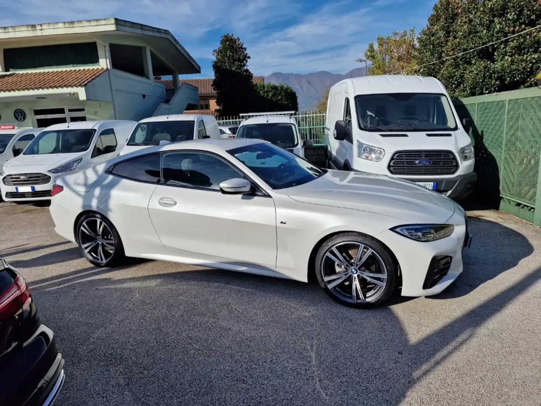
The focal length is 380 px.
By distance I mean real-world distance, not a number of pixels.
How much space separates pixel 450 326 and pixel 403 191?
4.54ft

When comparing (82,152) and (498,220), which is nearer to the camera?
(498,220)

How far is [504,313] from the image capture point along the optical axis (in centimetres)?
339

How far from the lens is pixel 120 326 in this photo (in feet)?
11.2

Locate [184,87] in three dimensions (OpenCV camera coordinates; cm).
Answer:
(-557, -747, 2469)

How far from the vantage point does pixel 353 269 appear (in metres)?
3.50

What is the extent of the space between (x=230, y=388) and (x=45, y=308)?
7.69ft

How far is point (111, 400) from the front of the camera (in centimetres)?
254

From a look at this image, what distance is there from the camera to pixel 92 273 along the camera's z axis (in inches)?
182

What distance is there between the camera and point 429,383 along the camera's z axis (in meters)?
2.56

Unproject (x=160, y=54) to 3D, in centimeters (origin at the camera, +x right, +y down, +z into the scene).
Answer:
(-680, -914, 2348)

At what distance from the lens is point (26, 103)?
17.1 metres

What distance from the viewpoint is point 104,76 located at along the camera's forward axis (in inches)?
637

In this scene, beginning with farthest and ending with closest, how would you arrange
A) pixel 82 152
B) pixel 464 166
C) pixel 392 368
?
pixel 82 152, pixel 464 166, pixel 392 368

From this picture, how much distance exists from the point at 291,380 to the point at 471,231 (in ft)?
14.1

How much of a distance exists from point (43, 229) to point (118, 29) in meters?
12.5

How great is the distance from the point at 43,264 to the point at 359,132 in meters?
5.35

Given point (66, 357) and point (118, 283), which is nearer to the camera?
point (66, 357)

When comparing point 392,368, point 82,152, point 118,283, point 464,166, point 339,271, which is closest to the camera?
point 392,368

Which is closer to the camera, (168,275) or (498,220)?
(168,275)

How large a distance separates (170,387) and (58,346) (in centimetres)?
127

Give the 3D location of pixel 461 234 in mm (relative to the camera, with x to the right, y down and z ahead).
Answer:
(1770, 287, 3521)

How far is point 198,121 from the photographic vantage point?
371 inches
